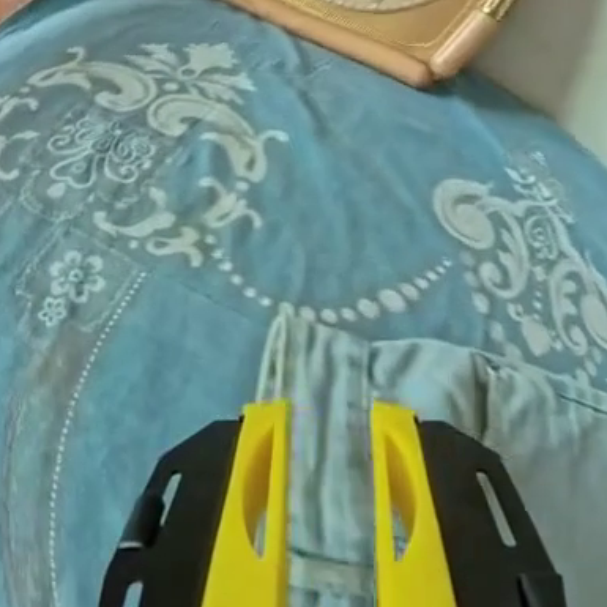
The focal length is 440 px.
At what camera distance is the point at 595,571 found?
29.5 centimetres

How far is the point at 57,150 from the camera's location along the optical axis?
1.223 feet

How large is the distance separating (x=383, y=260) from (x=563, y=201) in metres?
0.36

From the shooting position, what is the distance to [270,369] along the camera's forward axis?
310 mm

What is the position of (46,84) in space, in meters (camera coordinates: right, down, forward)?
(-0.271, -0.251, 0.419)

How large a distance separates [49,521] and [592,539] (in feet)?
1.45

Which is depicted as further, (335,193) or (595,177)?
(595,177)

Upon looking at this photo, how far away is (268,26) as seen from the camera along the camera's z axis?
23.19 inches

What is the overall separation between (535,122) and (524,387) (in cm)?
52.8

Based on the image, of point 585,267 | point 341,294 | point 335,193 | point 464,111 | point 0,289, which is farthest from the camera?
point 464,111

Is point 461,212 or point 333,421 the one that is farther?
point 461,212

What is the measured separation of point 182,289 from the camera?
0.33 meters

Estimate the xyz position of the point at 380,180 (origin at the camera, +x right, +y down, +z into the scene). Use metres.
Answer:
(0.078, -0.131, 0.464)

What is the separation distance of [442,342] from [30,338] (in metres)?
0.32

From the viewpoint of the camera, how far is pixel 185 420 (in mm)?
274

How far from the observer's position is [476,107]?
626 mm

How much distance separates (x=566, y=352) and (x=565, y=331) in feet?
0.09

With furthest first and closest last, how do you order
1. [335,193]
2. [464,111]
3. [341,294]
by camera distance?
[464,111] > [335,193] > [341,294]

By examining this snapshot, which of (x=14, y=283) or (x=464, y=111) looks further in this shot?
(x=464, y=111)

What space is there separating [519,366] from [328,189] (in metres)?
0.25

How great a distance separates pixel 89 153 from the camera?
37.7 centimetres

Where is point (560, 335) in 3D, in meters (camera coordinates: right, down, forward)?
(0.273, 0.021, 0.429)

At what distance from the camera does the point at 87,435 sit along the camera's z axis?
252 millimetres
